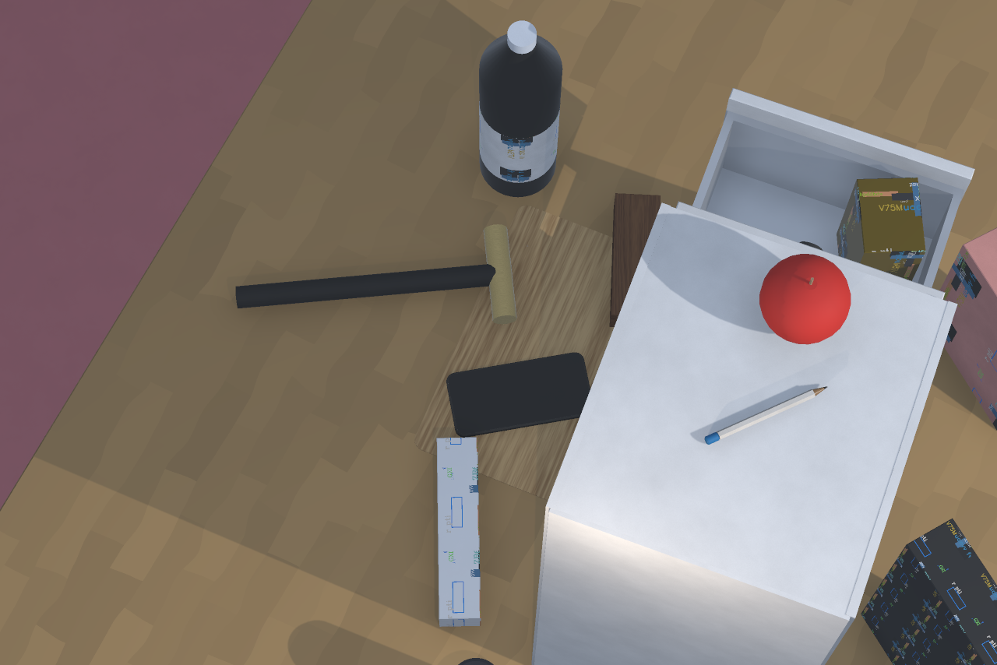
1. What's the camera's distance to the hammer at (402, 283)? Reply in plain English.
The camera is 2.53 m from the hammer at (402, 283).
2. Find the depth of the bottle at (519, 111). Reply in plain English.
That's 2.39 m.
3. Which sits further from the lens, point (740, 423) or the phone at (518, 394)? Reply in plain English.
The phone at (518, 394), by depth.
4. If I'm looking through this camera, how far away is the box at (458, 532)? Reply in plain English.
About 2.42 m.
5. What's the z-distance of point (449, 196) from the camera? Reply in plain English.
Around 2.59 m.
6. Guess how far point (865, 606) is from the lens. Reply in plain English.
I'd say 2.39 m.
7. How far back from the lens is point (564, 373)? Reply in plain English.
The camera is 2.51 m from point (564, 373).
8. What's the depth to point (493, 255)? Reply in plain English.
2.54 m or so.
